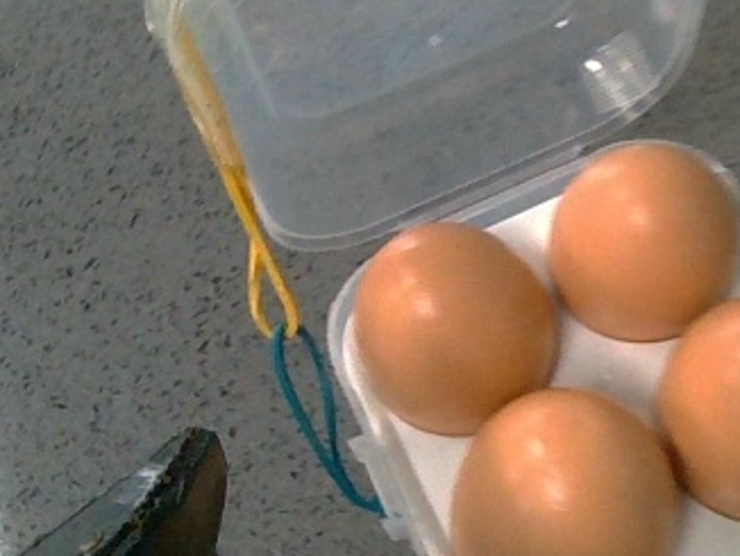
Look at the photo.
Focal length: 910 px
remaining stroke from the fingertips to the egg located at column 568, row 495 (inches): 1.3
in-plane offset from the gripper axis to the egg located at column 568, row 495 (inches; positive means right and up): (0.1, -1.6)
